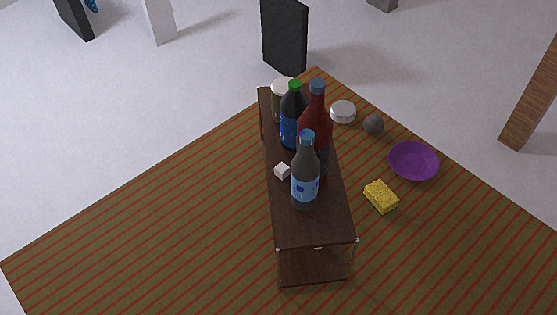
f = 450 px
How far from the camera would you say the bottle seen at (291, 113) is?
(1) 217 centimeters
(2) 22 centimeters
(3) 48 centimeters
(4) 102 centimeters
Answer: 4
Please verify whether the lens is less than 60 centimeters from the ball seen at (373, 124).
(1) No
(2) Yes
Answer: 1
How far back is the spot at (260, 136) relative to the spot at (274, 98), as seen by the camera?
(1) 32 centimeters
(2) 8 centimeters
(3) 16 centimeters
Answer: 1
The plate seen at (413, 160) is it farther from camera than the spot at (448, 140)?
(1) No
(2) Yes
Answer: 1
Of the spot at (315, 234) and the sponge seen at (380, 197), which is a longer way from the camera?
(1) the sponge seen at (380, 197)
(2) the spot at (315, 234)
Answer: 1
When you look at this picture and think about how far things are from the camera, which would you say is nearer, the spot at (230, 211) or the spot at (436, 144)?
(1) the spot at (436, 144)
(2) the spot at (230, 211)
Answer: 2
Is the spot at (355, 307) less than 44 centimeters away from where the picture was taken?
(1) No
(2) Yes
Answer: 1
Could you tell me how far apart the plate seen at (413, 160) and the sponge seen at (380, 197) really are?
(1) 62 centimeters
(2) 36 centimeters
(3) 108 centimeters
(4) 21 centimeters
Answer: 4
